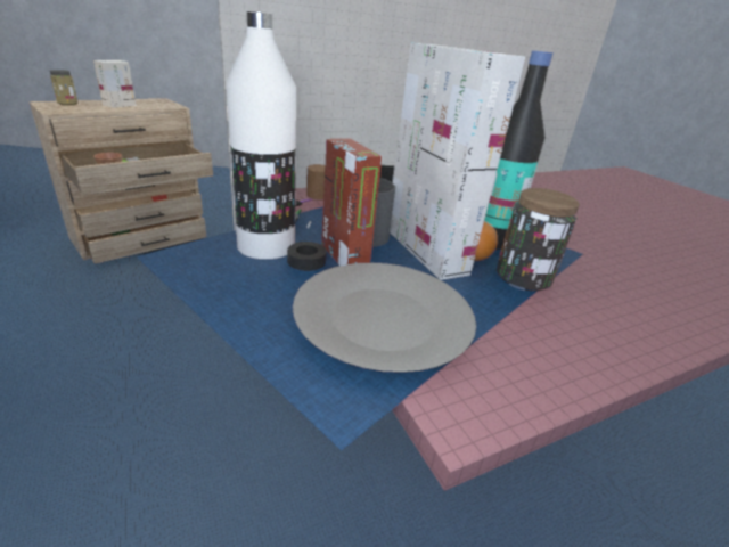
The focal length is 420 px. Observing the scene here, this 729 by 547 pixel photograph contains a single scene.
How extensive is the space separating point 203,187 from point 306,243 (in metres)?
2.247

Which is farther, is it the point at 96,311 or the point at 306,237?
the point at 96,311

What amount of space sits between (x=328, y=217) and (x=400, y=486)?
2.387 ft

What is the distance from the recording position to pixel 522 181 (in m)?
0.658

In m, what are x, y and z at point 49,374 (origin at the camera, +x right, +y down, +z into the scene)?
(-0.917, 0.293, 1.211)

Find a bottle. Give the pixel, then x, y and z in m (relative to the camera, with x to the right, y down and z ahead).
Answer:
[519, 147], at (0.236, -0.191, 0.631)

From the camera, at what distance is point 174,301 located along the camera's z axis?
1.569m

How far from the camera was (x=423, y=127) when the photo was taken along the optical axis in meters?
0.597

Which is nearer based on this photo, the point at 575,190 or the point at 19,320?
the point at 575,190

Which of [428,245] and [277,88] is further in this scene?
[428,245]

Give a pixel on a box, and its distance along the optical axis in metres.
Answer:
[350, 201], 0.551 metres

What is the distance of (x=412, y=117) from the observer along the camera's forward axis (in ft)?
2.030

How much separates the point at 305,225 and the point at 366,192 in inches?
8.37

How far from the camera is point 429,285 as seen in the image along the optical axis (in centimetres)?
56.6

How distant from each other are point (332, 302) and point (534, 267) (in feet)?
0.942

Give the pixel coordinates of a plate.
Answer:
(384, 317)

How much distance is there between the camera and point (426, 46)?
564 millimetres

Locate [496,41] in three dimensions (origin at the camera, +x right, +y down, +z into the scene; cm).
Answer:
(37.7, -66.4, 119.3)

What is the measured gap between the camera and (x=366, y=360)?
16.72 inches

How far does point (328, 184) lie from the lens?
1.988 ft
